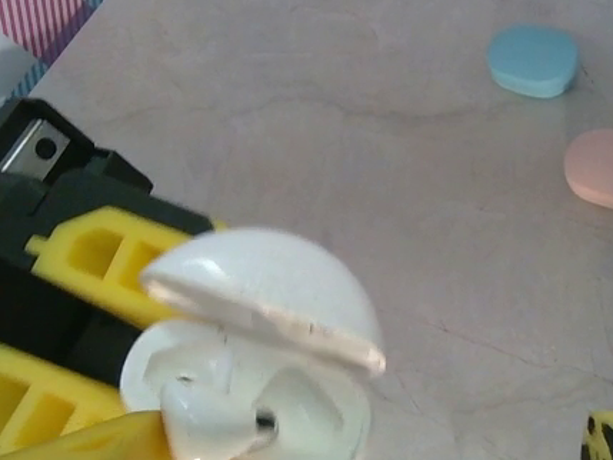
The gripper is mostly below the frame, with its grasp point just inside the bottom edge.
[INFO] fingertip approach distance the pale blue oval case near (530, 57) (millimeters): 304
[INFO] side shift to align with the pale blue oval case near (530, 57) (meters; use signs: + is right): 0.100
